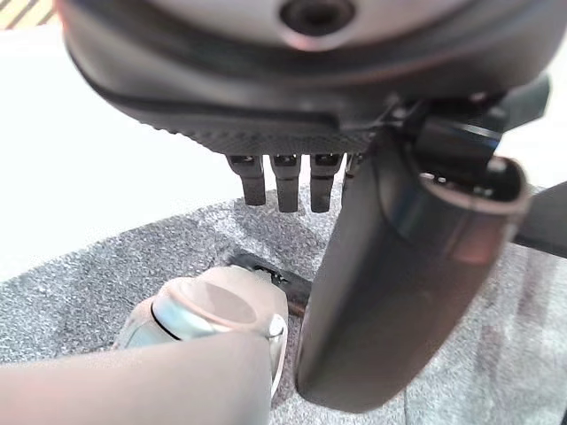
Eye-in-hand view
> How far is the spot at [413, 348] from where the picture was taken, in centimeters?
7.1 cm
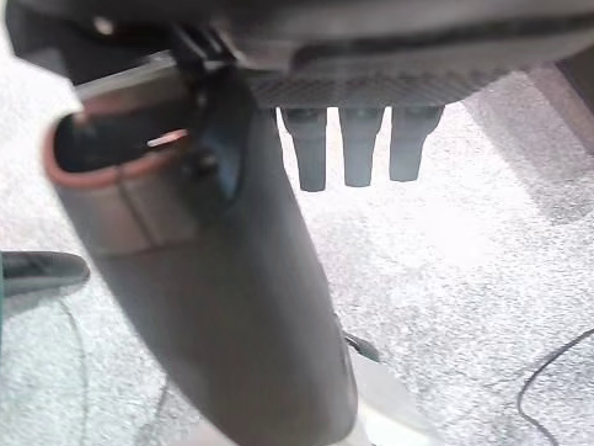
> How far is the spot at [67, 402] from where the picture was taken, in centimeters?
59.0 cm
